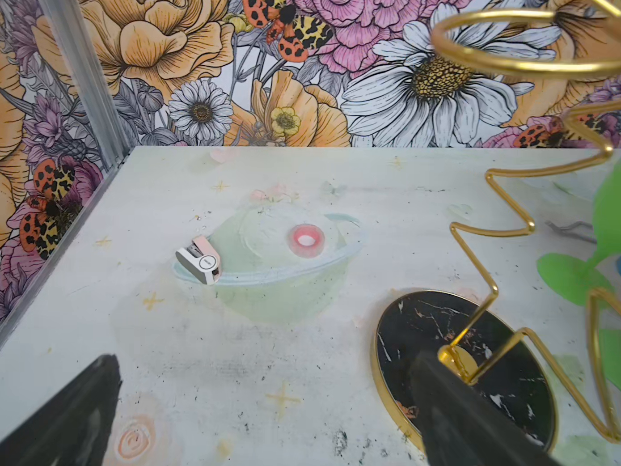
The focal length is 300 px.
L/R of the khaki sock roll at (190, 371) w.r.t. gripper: no khaki sock roll visible
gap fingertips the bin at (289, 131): not in view
